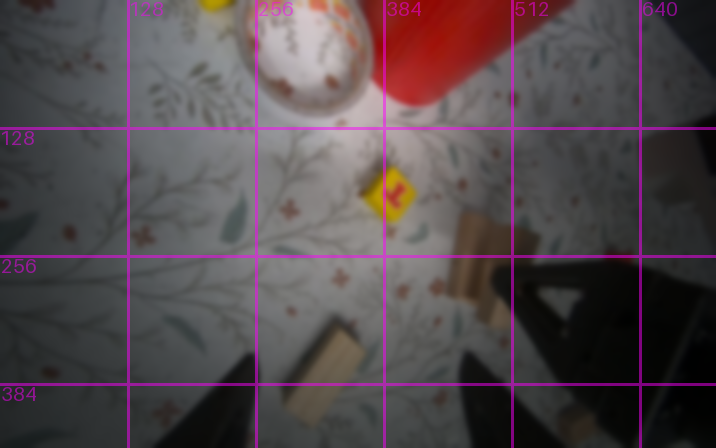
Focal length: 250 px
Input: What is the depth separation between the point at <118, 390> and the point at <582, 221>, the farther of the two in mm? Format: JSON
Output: {"estimate_mm": 161}
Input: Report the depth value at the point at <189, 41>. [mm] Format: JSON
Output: {"estimate_mm": 160}
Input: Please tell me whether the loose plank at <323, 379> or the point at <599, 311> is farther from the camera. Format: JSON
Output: {"estimate": "loose plank at <323, 379>"}
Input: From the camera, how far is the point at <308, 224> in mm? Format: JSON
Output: {"estimate_mm": 188}
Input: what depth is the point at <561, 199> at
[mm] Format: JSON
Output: {"estimate_mm": 294}
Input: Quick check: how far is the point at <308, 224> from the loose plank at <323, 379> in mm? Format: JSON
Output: {"estimate_mm": 104}
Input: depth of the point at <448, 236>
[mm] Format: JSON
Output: {"estimate_mm": 236}
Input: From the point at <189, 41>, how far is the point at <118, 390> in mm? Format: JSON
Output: {"estimate_mm": 204}
